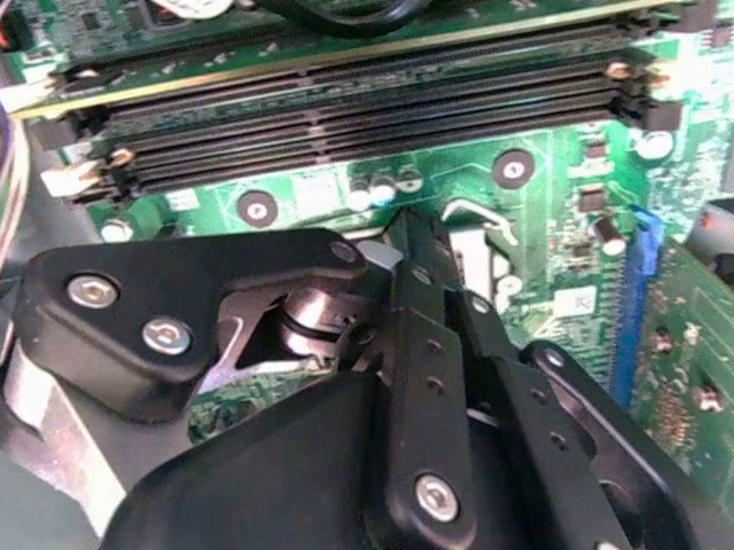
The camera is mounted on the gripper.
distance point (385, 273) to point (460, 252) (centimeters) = 4.4
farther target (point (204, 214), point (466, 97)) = point (204, 214)
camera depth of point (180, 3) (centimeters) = 10.6
